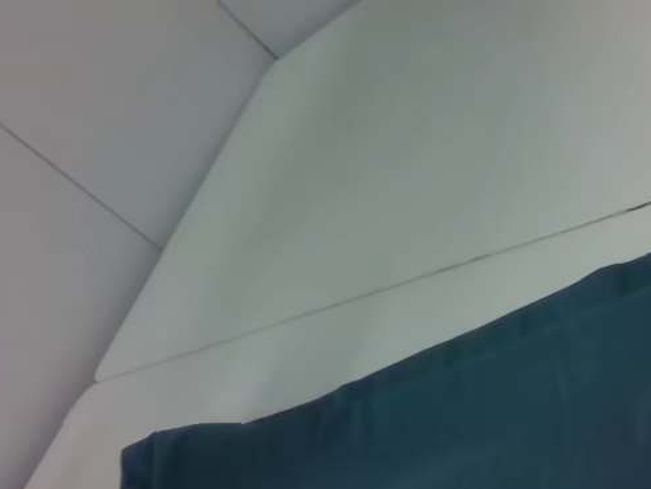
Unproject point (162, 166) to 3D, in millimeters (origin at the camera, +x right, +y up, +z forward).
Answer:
(-225, 108, 1109)

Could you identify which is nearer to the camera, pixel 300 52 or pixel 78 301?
pixel 78 301

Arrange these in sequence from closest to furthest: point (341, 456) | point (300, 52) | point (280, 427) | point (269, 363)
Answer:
point (341, 456) → point (280, 427) → point (269, 363) → point (300, 52)

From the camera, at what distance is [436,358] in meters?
0.482

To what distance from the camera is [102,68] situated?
1.081 meters

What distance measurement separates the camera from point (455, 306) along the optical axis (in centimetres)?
50.2

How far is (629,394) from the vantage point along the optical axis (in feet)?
1.184

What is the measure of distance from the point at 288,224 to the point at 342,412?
1.012 feet

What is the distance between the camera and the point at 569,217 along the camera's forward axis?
1.554 feet

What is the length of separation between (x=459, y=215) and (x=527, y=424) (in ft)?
0.665

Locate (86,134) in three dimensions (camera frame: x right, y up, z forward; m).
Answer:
(-0.310, 0.143, 1.049)

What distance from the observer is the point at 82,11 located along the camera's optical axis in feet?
3.543

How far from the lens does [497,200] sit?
54.2cm

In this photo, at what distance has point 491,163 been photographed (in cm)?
58.0

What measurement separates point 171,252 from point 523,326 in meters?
0.671

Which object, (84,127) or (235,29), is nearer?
(84,127)

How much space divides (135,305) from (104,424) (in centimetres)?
20.8

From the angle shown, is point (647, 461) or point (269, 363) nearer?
point (647, 461)

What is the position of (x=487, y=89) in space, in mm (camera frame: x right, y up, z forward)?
(133, 128, 661)

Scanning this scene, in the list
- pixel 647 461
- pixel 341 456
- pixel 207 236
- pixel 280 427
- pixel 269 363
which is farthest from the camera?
pixel 207 236

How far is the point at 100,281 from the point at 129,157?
6.94 inches

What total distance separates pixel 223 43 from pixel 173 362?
59.5cm

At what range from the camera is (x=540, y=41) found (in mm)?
644
